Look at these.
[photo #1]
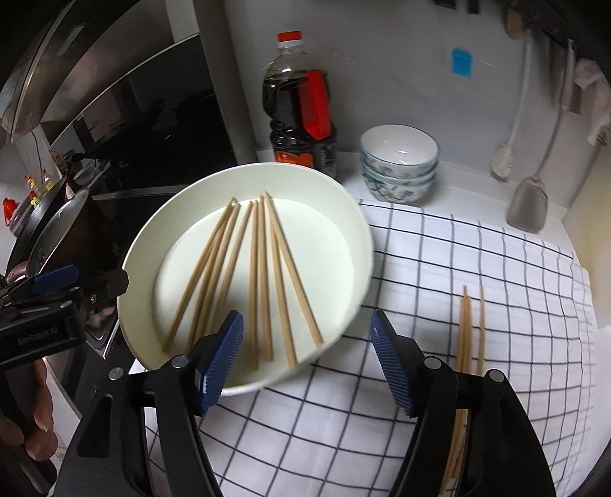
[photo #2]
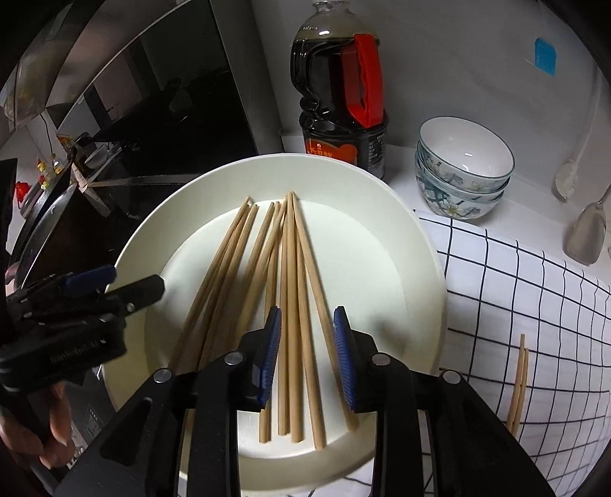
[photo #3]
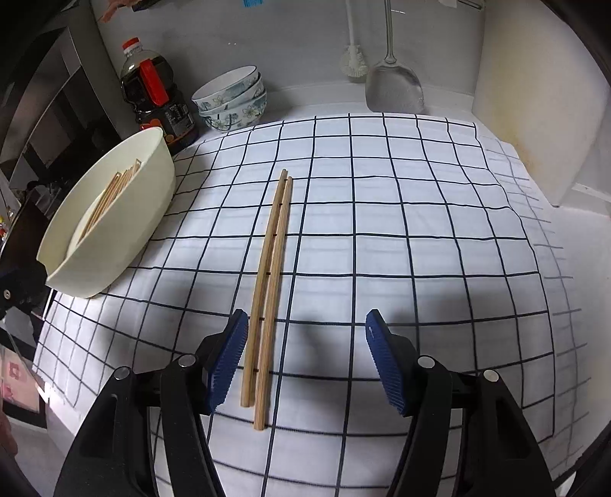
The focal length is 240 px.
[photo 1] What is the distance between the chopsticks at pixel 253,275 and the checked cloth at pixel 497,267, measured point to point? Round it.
Just about 0.33m.
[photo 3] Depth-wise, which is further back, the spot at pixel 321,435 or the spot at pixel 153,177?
I'd go with the spot at pixel 153,177.
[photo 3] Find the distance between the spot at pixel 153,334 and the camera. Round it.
Close to 0.17m.
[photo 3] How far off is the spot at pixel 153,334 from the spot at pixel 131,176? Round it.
That's roughly 0.29m.
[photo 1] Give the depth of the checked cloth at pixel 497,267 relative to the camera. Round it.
Its depth is about 0.25m.
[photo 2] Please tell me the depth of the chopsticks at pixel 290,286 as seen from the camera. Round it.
Maybe 0.20m.
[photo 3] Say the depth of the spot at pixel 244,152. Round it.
Looks like 0.29m.
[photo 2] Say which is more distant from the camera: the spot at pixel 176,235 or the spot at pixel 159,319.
The spot at pixel 176,235 is farther.
